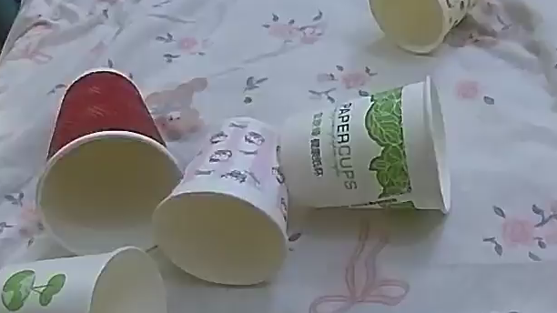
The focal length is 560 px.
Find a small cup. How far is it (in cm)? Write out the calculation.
Location: (222, 227)
Opposite edges: (220, 129), (220, 283)
Size in pixels = 283 − 129 = 154 px
Physical size ≈ 8.3 cm
Distance from the camera = focal length × physical size ÷ size in pixels = 560 × 8.3 ÷ 154 = 30.2 cm
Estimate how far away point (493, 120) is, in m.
0.35
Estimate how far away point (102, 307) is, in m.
0.25
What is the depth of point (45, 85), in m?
0.45
